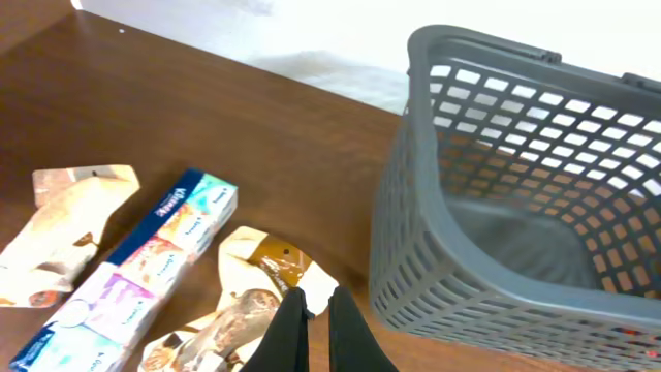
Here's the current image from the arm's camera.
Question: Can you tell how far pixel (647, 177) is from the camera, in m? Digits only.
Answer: 0.435

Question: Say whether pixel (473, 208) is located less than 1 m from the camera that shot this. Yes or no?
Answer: Yes

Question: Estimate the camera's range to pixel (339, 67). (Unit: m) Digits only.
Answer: 0.653

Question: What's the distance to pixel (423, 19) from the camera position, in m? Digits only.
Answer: 0.551

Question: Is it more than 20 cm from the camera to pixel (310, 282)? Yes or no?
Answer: Yes

